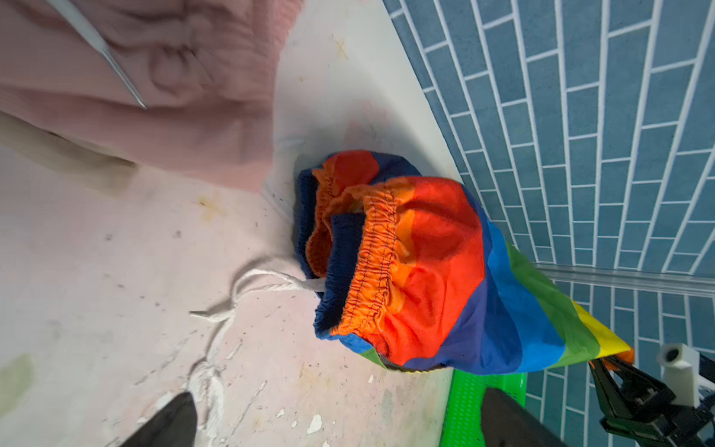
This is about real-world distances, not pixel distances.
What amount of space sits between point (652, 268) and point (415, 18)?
76.9cm

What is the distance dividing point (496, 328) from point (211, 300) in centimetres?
25.5

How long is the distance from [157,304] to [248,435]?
0.138 meters

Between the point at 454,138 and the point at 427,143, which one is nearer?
the point at 427,143

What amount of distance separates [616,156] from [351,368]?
0.522m

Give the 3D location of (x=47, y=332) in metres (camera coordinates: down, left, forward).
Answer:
(0.053, 0.163, 0.140)

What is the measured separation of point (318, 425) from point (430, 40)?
49.3 centimetres

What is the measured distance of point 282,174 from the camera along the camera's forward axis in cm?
25.9

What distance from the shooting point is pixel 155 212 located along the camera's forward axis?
0.179 meters

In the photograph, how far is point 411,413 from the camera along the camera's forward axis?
490mm

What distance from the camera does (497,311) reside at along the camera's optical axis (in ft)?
0.952

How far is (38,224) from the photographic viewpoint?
0.137 m

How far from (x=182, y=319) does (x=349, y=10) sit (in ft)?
1.088

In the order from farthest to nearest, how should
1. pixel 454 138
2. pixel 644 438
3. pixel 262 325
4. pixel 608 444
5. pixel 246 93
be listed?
pixel 608 444 → pixel 454 138 → pixel 644 438 → pixel 262 325 → pixel 246 93

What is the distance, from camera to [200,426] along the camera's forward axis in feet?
0.676

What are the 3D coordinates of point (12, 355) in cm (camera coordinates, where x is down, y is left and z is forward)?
(6.1, 17.1, 13.0)

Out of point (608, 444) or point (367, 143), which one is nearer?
point (367, 143)

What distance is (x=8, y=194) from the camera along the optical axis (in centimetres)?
12.8

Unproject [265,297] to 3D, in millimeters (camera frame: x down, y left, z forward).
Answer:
(61, 82, 250)

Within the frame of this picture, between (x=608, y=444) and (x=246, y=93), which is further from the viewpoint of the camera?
(x=608, y=444)

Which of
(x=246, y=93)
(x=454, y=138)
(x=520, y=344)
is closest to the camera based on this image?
(x=246, y=93)

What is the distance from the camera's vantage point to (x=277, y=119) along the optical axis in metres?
0.253

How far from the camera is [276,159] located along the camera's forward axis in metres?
0.253
